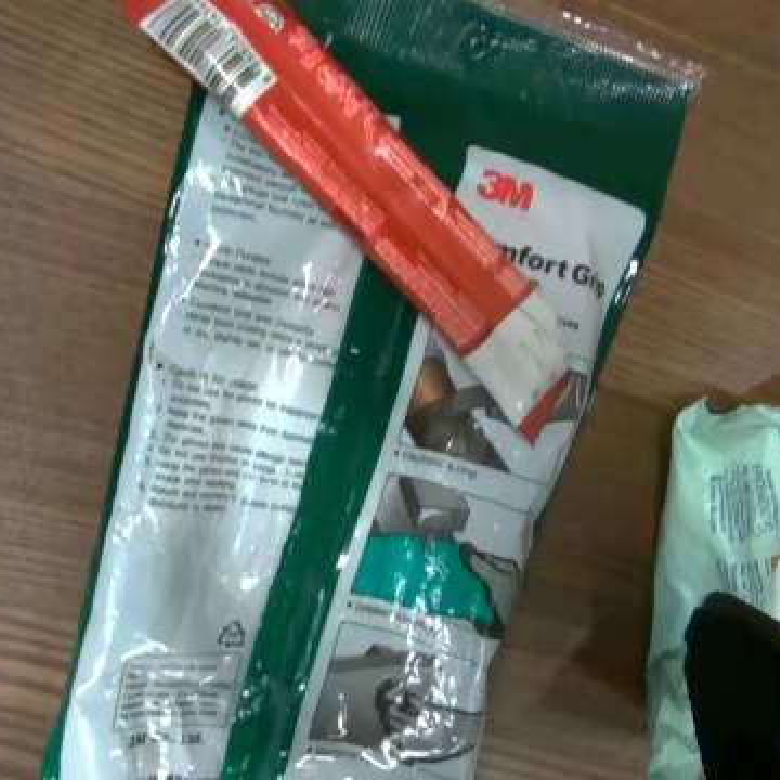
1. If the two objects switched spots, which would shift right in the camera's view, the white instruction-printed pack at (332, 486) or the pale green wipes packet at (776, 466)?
The white instruction-printed pack
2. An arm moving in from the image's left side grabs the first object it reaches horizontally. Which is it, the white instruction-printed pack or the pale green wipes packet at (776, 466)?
The white instruction-printed pack
